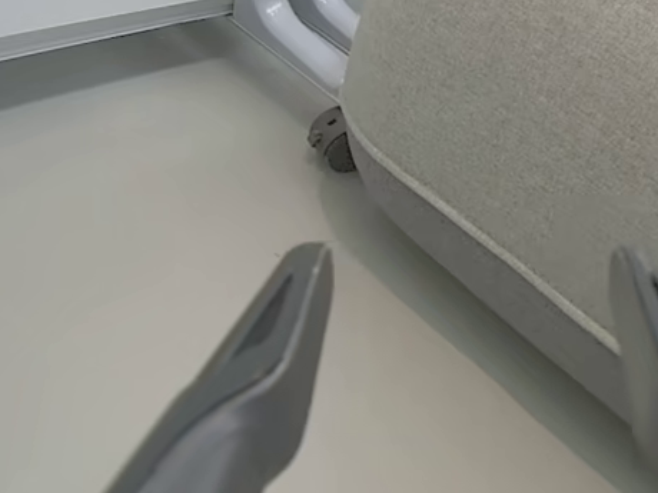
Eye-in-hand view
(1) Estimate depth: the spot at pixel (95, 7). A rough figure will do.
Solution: 25 inches
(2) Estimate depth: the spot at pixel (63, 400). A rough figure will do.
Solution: 18 inches
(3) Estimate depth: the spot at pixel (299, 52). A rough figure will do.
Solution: 27 inches
